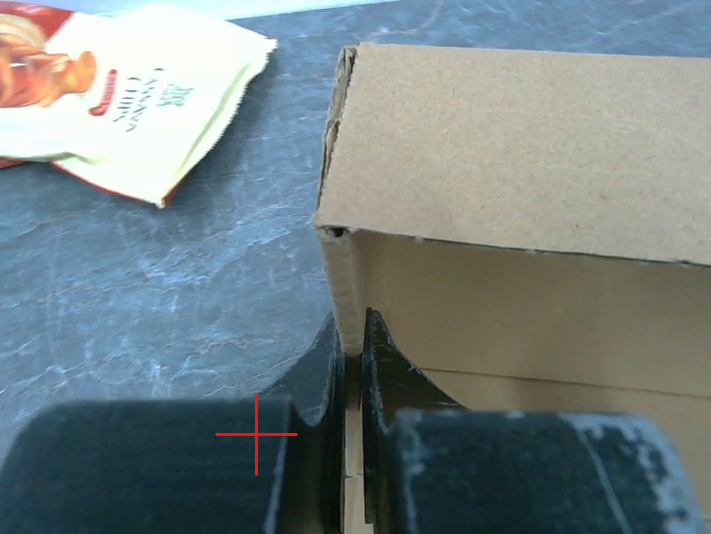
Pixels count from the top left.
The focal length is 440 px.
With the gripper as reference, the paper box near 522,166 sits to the right.
